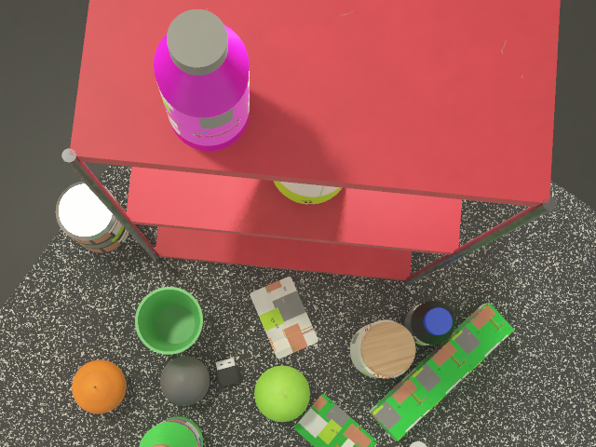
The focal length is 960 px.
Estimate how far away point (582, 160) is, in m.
2.079
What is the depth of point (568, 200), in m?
1.195
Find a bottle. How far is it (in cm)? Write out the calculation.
Position in the image: (204, 80)
Opposite edges: (156, 80), (249, 80)
Apparent span = 249 - 156 = 93 px
Physical span: about 4.9 cm
Distance = focal length * physical span / apparent span = 960 * 4.9 / 93 = 50.6 cm
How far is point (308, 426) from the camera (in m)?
1.138
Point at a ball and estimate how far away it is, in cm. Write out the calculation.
Position in the image: (184, 381)
Opposite edges: (160, 381), (209, 381)
Apparent span = 209 - 160 = 49 px
Physical span: about 5.5 cm
Distance = focal length * physical span / apparent span = 960 * 5.5 / 49 = 107.8 cm
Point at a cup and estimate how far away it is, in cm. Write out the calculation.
Position in the image: (169, 320)
Opposite edges: (169, 287), (169, 354)
Apparent span = 354 - 287 = 67 px
Physical span: about 7.4 cm
Distance = focal length * physical span / apparent span = 960 * 7.4 / 67 = 106.0 cm
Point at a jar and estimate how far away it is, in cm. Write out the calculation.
Position in the image: (383, 349)
Opposite edges: (382, 320), (382, 377)
Apparent span = 377 - 320 = 57 px
Physical span: about 6.1 cm
Distance = focal length * physical span / apparent span = 960 * 6.1 / 57 = 102.7 cm
